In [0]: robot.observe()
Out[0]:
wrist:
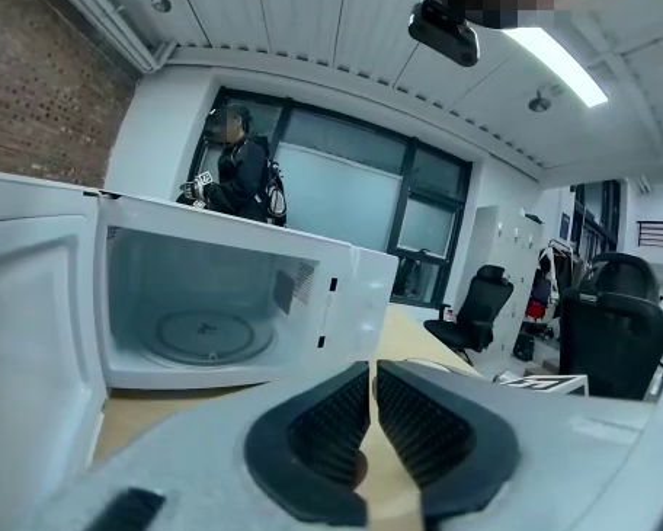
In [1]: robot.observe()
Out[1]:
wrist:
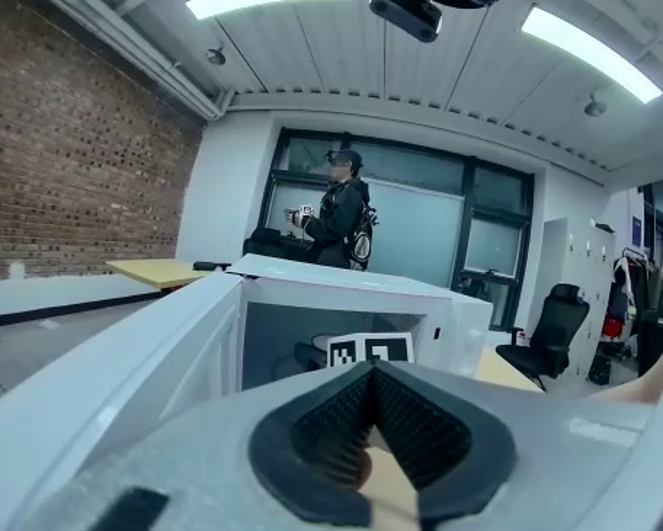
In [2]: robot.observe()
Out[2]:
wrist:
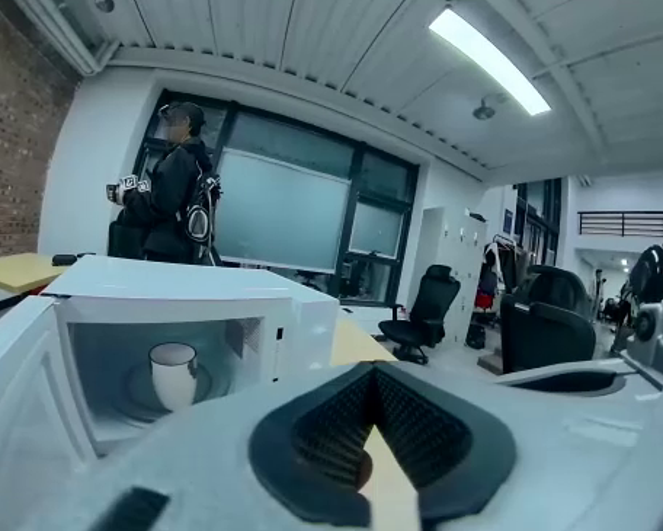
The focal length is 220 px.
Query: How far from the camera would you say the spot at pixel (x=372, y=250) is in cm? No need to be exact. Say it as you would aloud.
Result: Two hundred ninety-six centimetres.
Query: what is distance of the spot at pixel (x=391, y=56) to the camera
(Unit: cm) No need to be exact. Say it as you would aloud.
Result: One hundred forty-two centimetres.
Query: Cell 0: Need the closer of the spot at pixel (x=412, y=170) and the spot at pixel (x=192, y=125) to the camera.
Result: The spot at pixel (x=192, y=125).
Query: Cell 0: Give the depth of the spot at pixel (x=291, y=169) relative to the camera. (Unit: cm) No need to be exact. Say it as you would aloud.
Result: Two hundred fifty-three centimetres.
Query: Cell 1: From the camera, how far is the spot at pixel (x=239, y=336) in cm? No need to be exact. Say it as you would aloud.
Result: Twenty-six centimetres.
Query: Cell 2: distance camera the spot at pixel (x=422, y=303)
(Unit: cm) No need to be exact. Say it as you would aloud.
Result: Two hundred sixteen centimetres.
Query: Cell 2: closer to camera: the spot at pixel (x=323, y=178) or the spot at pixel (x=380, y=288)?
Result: The spot at pixel (x=323, y=178).
